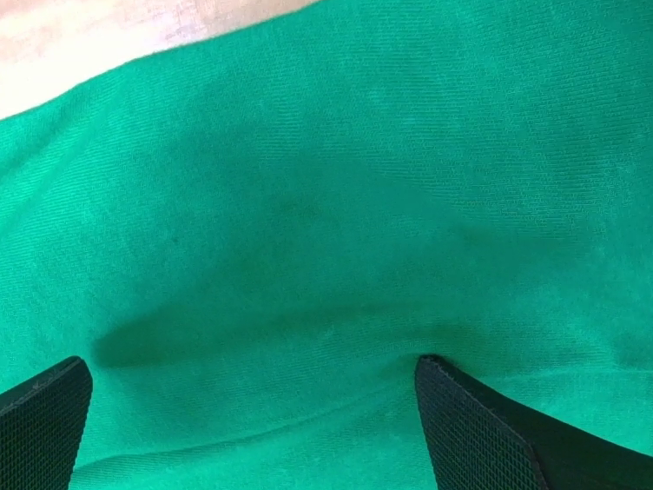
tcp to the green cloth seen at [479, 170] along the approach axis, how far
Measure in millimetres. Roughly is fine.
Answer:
24 millimetres
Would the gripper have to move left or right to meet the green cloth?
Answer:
right
